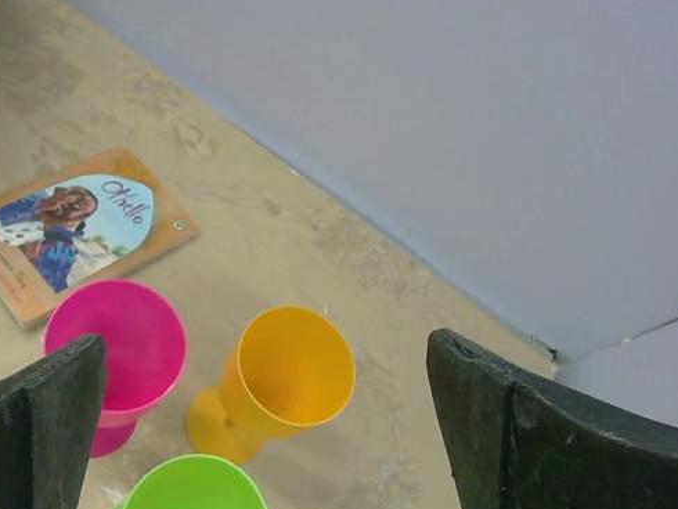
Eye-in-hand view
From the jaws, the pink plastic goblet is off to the left as seen in the photo.
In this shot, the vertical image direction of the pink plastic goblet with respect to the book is down.
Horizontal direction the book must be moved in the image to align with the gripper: right.
